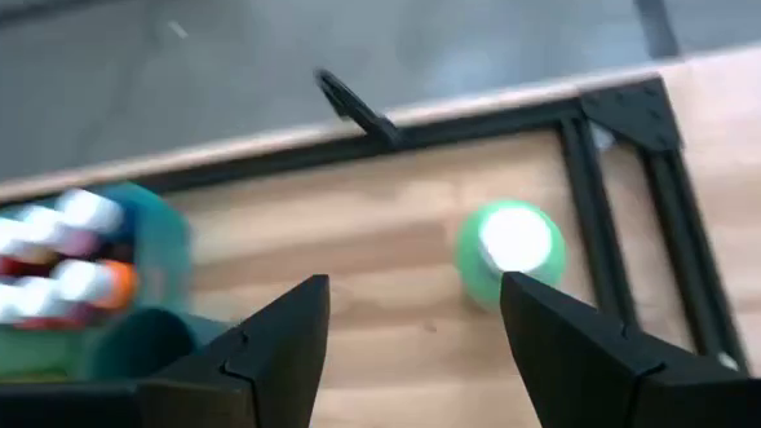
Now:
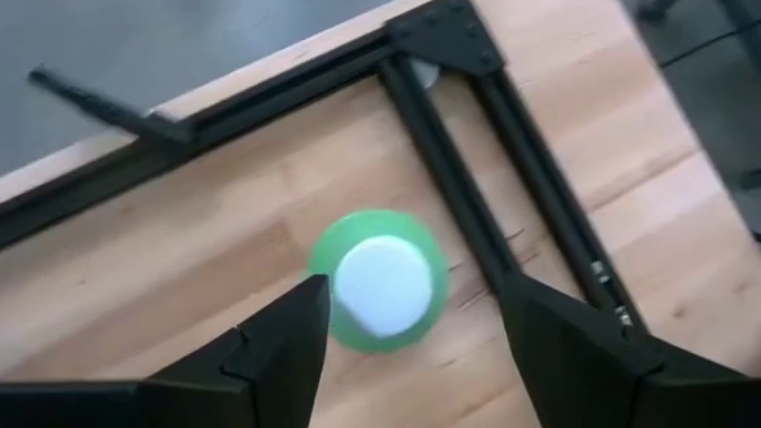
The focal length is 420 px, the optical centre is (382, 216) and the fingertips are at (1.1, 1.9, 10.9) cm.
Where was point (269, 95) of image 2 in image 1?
[463, 123]
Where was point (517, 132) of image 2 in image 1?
[676, 209]
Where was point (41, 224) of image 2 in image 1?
[282, 168]
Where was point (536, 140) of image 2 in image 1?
[694, 221]
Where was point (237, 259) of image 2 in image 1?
[401, 237]
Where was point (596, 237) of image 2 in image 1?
[735, 332]
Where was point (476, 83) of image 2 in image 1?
[647, 157]
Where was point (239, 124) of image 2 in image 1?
[434, 139]
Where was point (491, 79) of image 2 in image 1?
[663, 157]
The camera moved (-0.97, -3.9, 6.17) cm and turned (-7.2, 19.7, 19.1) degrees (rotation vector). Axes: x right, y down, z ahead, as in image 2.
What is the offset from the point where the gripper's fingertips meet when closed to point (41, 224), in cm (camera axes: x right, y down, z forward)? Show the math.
Match in image 1: (282, 168)
Lens distortion: small
With the camera's turn undone = (282, 168) rotated by (7.2, -19.7, -19.1) degrees = (84, 171)
Shift in y = 171 − 224 = -53 px
Pixels from centre = 171 − 216 = -45 px
Depth = (focal length × move down − pixels from centre × move ahead) / shift = (420 × (-3.9) − (-45) × 6.17) / (-53) = (-1638 − (-277.65)) / (-53) = -1360.35 / (-53) = 25.7 cm
Right of the camera ≈ -21.1 cm
Down from the camera ≈ 0.5 cm
From the fingertips = (right, down, depth) − fingertips = (-21.1, 0.5, 25.7) − (1.1, 1.9, 10.9) = (-22.2, -1.4, 14.8) cm
Would closing now pinch that exact spot? no
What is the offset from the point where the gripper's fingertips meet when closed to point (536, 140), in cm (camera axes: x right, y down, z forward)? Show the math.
Match in image 1: (694, 221)
Lens distortion: small
With the camera's turn undone = (694, 221) rotated by (7.2, -19.7, -19.1) degrees = (495, 106)
Shift in x = 495 − 536 = -41 px
Pixels from centre = 495 − 382 = 113 px
Depth = (focal length × move right − pixels from centre × move ahead) / shift = (420 × (-0.97) − 113 × 6.17) / (-41) = (-407.4 − 697.21) / (-41) = -1104.61 / (-41) = 26.9 cm
Right of the camera = (x − centre x) × depth / focal length = (536 − 382) × 26.9 / 420 = 9.9 cm
Down from the camera = (y − centre y) × depth / focal length = (140 − 216) × 26.9 / 420 = -4.9 cm
From the fingertips = (right, down, depth) − fingertips = (9.9, -4.9, 26.9) − (1.1, 1.9, 10.9) = (8.8, -6.8, 16.0) cm
Would closing now pinch that exact spot? no
